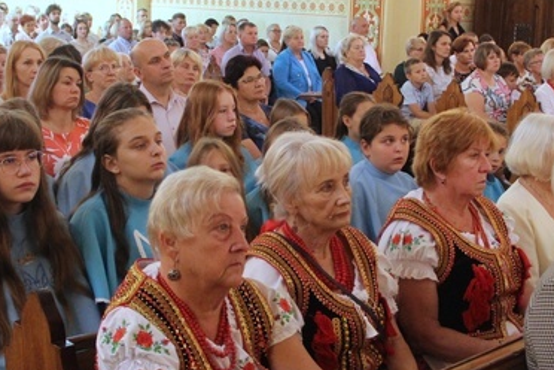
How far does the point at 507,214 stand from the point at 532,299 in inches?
46.5

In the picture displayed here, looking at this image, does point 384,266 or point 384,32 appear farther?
point 384,32

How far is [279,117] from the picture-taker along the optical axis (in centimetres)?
512

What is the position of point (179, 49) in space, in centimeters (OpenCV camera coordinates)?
(-63, -87, 631)

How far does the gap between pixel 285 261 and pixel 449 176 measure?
75cm

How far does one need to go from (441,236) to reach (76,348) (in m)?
1.13

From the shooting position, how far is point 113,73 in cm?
587

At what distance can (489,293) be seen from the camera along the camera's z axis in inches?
117

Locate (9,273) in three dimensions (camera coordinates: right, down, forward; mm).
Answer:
(-798, 266, 2928)

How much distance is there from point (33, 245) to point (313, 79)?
7822 millimetres

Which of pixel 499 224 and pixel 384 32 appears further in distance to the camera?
pixel 384 32

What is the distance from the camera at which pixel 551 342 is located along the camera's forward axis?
216cm

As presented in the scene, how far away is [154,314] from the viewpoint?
206 centimetres

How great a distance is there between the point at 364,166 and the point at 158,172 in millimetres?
1148

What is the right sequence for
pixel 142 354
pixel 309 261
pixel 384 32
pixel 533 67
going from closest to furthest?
pixel 142 354
pixel 309 261
pixel 533 67
pixel 384 32

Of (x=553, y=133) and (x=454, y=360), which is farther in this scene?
(x=553, y=133)

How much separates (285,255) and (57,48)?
3.93 metres

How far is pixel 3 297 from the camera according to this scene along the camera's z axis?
2908mm

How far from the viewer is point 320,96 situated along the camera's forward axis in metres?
9.35

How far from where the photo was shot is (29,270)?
303 cm

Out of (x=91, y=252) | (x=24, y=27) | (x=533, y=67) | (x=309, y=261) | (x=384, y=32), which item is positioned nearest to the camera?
(x=309, y=261)

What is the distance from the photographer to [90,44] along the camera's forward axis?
13.6 m

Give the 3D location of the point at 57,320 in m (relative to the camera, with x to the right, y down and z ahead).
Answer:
(-0.52, 0.32, 2.30)
